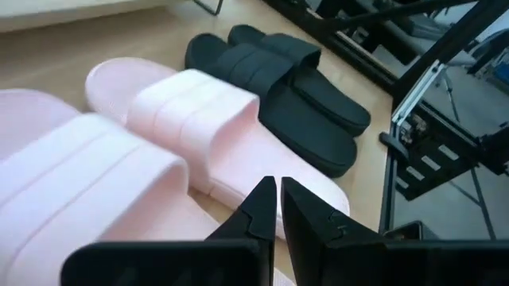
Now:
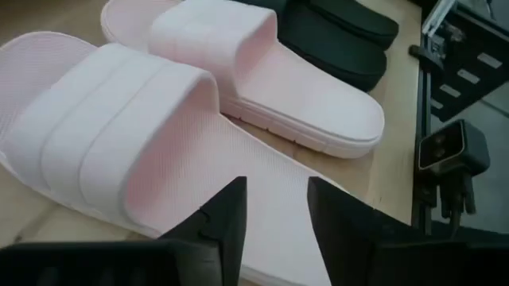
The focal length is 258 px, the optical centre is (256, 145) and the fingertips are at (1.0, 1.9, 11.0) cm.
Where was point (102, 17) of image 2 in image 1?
[87, 81]
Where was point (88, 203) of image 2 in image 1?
out of view
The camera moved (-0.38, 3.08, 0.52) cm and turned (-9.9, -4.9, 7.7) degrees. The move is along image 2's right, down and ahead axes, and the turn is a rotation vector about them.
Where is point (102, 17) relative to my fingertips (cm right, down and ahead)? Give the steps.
In image 1: (87, 81)
Lens distortion: small
Without the rotation = (87, 81) rotated by (9.9, 4.9, -7.7) degrees = (100, 58)
Parallax in y = 58 − 17 = 41 px
Pixels from centre = 58 − 145 = -87 px
Depth = (focal length × move down − pixels from centre × move ahead) ÷ parallax = (258 × 3.08 − (-87) × 0.52) ÷ 41 = (794.64 − (-45.24)) ÷ 41 = 839.88 ÷ 41 = 20.5 cm
Right of the camera ≈ -12.4 cm
Down from the camera ≈ -10.3 cm
Offset = (right, down, depth) − fingertips = (-12.4, -10.3, 20.5) − (1.0, 1.9, 11.0) = (-13.4, -12.2, 9.5) cm
Would closing now pinch that exact spot? no
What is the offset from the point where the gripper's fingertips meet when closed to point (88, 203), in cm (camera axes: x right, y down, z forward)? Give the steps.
In image 1: out of view, so can't triangulate
Estimated depth ≈ 12.5 cm
Right of the camera = (x − centre x) × depth ÷ focal length = (88 − 256) × 12.5 ÷ 258 = -8.1 cm
Down from the camera = (y − centre y) × depth ÷ focal length = (203 − 145) × 12.5 ÷ 258 = 2.8 cm
Offset = (right, down, depth) − fingertips = (-8.1, 2.8, 12.5) − (1.0, 1.9, 11.0) = (-9.1, 0.9, 1.5) cm
Would closing now pinch that exact spot? no
